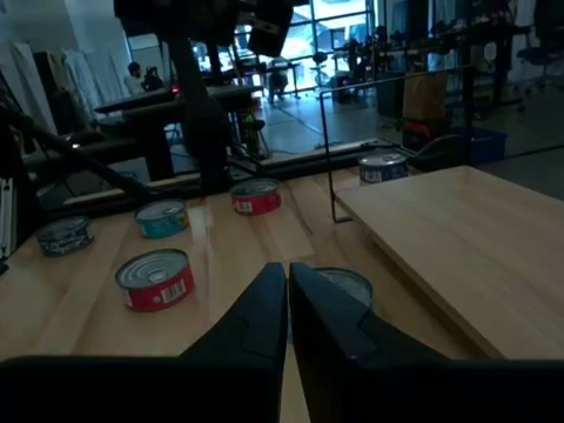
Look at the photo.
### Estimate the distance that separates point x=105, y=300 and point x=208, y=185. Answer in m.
0.350 m.

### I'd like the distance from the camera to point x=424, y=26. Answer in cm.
439.6 cm.

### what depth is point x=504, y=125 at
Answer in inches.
159.2 in.

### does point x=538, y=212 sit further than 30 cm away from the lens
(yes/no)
Yes.

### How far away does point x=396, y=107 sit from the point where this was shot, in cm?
406.8 cm.

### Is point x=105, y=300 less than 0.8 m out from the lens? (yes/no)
Yes.

